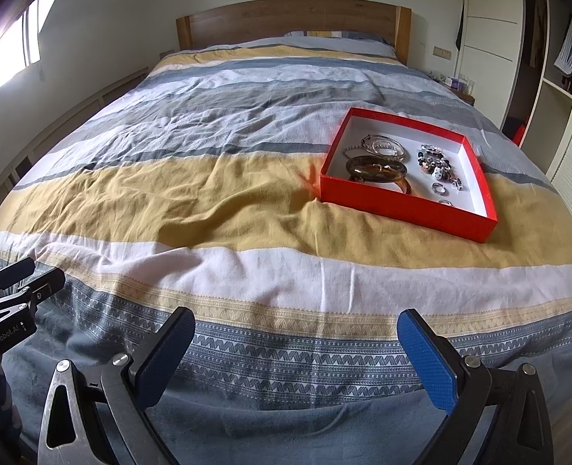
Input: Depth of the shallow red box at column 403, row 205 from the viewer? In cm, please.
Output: In camera coordinates, the shallow red box at column 403, row 205 has a depth of 21.6 cm.
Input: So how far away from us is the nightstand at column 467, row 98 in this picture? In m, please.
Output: The nightstand at column 467, row 98 has a depth from the camera of 1.153 m.
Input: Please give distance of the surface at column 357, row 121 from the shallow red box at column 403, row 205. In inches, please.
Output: The direct distance between the surface at column 357, row 121 and the shallow red box at column 403, row 205 works out to 8.3 in.
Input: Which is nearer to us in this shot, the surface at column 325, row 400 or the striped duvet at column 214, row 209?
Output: Of the surface at column 325, row 400 and the striped duvet at column 214, row 209, nearest the camera position is the surface at column 325, row 400.
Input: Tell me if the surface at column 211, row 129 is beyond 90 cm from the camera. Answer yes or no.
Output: No
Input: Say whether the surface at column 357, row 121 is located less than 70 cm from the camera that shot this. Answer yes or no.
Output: Yes
